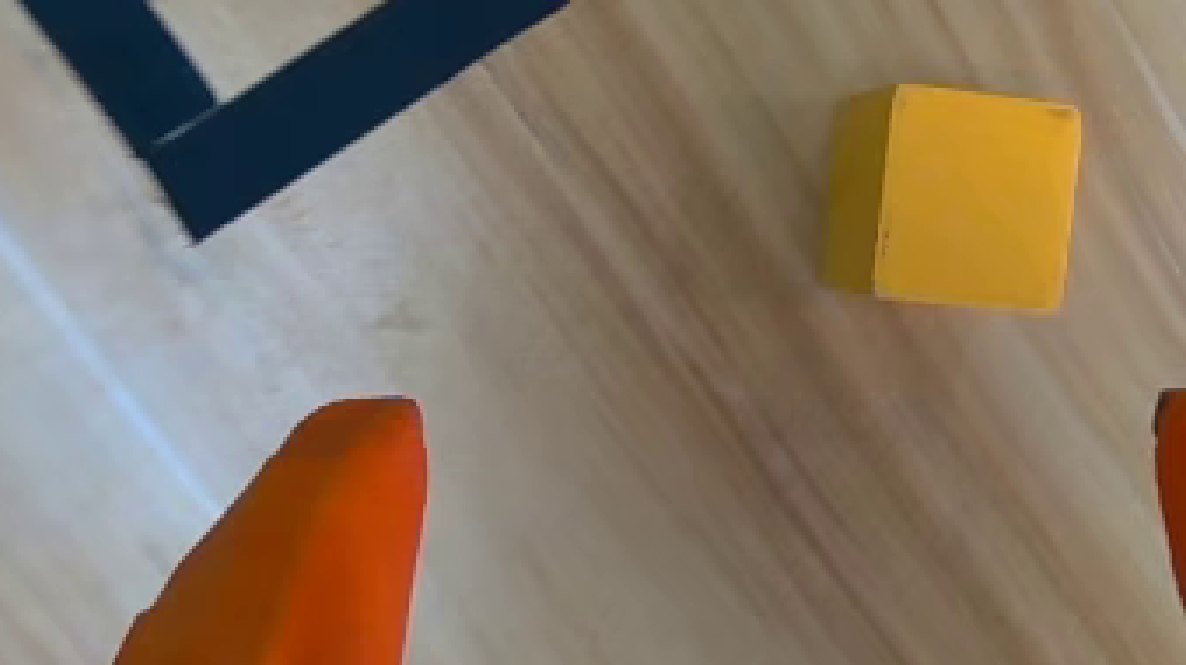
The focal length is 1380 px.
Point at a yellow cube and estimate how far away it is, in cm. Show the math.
Position in the image: (949, 197)
Edge pixels: (941, 306), (959, 90)
Apparent size = √((959 − 941)² + (306 − 90)²) = 217 px
Actual size ≈ 4.0 cm
Depth = focal length × actual size / apparent size = 1380 × 4.0 / 217 = 25.4 cm
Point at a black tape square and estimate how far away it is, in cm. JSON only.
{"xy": [393, 57], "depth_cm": 27.5}
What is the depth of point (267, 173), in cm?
27.3
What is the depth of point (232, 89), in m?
0.270
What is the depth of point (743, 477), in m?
0.296
